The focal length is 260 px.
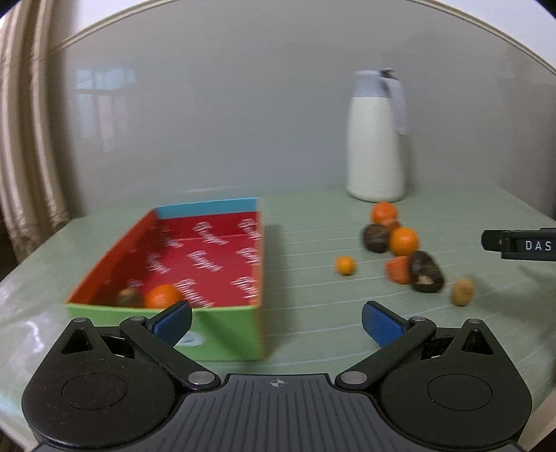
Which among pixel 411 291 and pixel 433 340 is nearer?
pixel 433 340

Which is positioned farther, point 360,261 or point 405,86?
point 405,86

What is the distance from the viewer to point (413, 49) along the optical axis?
426 millimetres

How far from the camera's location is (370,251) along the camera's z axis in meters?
0.32

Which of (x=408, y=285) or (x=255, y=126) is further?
(x=255, y=126)

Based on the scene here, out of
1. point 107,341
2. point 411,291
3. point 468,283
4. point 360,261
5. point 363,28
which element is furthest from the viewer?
point 363,28

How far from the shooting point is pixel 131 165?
53.7 centimetres

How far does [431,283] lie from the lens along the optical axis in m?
0.22

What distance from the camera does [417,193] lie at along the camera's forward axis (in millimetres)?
525

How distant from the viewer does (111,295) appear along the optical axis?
221mm

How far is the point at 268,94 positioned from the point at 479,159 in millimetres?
596

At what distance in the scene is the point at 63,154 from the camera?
0.50m

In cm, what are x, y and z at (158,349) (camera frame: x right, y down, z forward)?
(-3.8, 3.5, 7.1)

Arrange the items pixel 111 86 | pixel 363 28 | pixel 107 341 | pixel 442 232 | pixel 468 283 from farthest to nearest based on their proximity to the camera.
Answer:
1. pixel 111 86
2. pixel 363 28
3. pixel 442 232
4. pixel 468 283
5. pixel 107 341

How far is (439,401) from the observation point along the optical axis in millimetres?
44

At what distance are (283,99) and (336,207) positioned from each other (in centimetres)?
25.5

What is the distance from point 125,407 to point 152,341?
3.4 centimetres

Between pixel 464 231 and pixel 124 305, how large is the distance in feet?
1.56

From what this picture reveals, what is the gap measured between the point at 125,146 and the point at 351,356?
625 millimetres

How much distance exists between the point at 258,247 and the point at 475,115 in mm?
701

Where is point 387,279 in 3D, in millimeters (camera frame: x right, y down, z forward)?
(118, 42, 262)

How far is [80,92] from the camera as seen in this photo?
437 millimetres

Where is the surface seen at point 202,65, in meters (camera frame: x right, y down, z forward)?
(-0.163, -0.377, 0.450)
